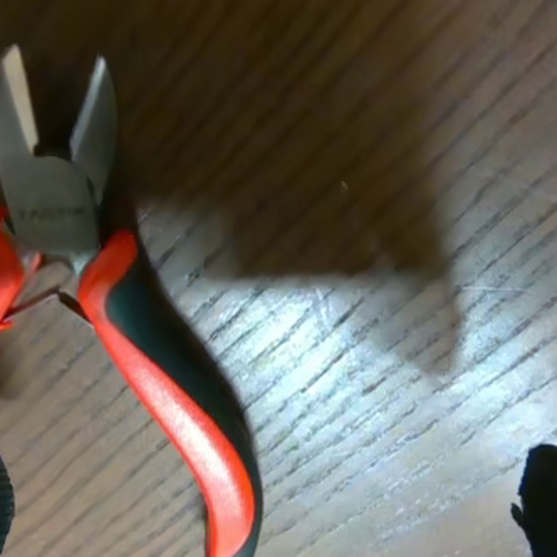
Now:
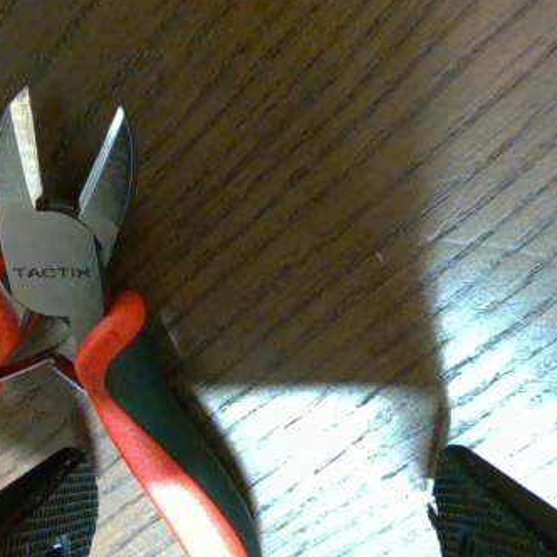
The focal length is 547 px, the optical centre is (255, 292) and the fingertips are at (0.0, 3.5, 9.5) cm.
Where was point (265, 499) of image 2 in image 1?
[259, 421]
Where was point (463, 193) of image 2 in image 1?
[414, 121]
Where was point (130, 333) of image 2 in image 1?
[124, 266]
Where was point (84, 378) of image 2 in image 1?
[88, 307]
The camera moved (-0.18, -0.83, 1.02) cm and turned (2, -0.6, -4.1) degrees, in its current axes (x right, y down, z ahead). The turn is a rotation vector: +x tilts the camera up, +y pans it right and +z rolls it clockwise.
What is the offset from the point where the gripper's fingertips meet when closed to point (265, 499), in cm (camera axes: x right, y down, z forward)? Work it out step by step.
In image 1: (259, 421)
Lens distortion: small
With the camera's turn undone = (259, 421) rotated by (-2, 0.6, 4.1) degrees = (255, 441)
Shift in y = 441 - 499 = -58 px
Pixels from centre = 441 - 292 = 149 px
Depth = (focal length * move down - pixels from centre * move ahead) / shift = (547 * (-0.83) - 149 * 1.02) / (-58) = (-454.01 - 151.98) / (-58) = -605.99 / (-58) = 10.4 cm
Right of the camera = (x - centre x) * depth / focal length = (265 - 255) * 10.4 / 547 = 0.2 cm
Down from the camera = (y - centre y) * depth / focal length = (499 - 292) * 10.4 / 547 = 3.9 cm
From the fingertips = (right, down, depth) - fingertips = (0.2, 3.9, 10.4) - (0.0, 3.5, 9.5) = (0.2, 0.4, 0.9) cm
Would closing now pinch that exact spot? maybe
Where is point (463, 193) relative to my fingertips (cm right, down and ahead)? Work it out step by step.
In image 1: (414, 121)
Lens distortion: small
With the camera's turn undone = (414, 121) rotated by (-2, 0.6, 4.1) degrees = (430, 153)
Shift in y = 153 - 193 = -40 px
Pixels from centre = 153 - 292 = -139 px
Depth = (focal length * move down - pixels from centre * move ahead) / shift = (547 * (-0.83) - (-139) * 1.02) / (-40) = (-454.01 - (-141.78)) / (-40) = -312.23 / (-40) = 7.8 cm
Right of the camera = (x - centre x) * depth / focal length = (463 - 255) * 7.8 / 547 = 3.0 cm
Down from the camera = (y - centre y) * depth / focal length = (193 - 292) * 7.8 / 547 = -1.4 cm
From the fingertips = (right, down, depth) - fingertips = (3.0, -1.4, 7.8) - (0.0, 3.5, 9.5) = (3.0, -4.9, -1.7) cm
Would closing now pinch that exact spot? no
